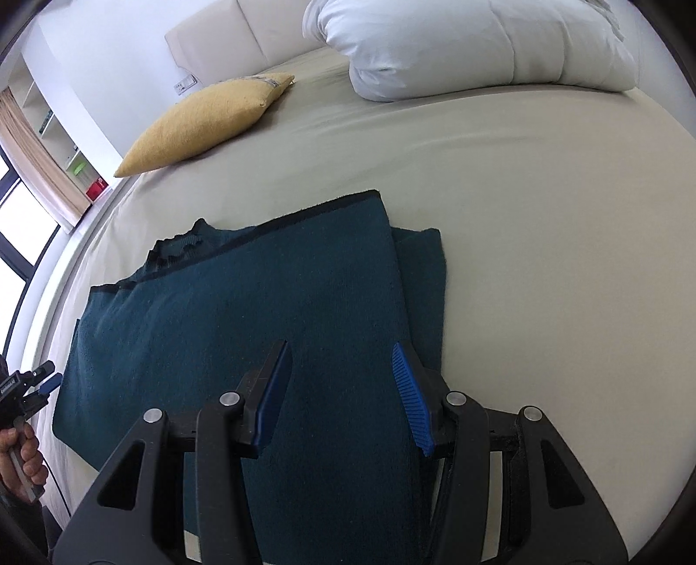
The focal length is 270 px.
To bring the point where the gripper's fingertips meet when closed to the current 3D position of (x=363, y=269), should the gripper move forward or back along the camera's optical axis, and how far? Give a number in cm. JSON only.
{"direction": "forward", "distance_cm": 4.8}

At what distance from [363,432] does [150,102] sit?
246.7 centimetres

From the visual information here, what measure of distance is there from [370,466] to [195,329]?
171mm

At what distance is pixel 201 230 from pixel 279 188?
10.9 centimetres

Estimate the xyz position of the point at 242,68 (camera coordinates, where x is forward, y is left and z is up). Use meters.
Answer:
(1.267, 0.631, 1.365)

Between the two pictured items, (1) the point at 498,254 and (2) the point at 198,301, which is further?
(2) the point at 198,301

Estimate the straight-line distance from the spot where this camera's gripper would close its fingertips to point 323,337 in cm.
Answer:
3.2

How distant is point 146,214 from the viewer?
454mm

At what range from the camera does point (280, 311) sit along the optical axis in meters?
0.182

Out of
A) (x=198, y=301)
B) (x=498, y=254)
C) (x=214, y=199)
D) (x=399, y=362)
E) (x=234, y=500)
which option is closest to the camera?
(x=234, y=500)

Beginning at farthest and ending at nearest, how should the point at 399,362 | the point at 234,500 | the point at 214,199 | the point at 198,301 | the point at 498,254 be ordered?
the point at 214,199
the point at 198,301
the point at 498,254
the point at 399,362
the point at 234,500

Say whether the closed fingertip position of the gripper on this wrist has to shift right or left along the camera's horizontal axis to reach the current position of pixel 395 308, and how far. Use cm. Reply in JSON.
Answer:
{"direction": "right", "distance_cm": 3.1}

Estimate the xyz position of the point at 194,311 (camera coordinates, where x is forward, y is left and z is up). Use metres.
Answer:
(0.212, 0.128, -0.028)

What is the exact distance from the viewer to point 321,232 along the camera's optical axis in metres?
0.215

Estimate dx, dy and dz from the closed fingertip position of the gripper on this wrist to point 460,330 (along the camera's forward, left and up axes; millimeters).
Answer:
(16, -69, 7)

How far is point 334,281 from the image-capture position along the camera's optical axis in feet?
0.591

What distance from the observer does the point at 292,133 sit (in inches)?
15.75

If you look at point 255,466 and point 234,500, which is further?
point 255,466

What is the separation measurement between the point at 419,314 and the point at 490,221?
9.6cm

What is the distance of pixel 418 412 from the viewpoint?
0.255ft

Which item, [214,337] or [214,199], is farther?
[214,199]

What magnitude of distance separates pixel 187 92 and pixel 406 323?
2316 millimetres

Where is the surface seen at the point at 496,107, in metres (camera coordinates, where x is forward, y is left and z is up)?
(0.271, -0.216, 0.238)

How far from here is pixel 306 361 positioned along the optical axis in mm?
153

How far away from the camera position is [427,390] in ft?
0.267

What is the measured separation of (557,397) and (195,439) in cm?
16.8

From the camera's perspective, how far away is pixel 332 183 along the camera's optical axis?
278 mm
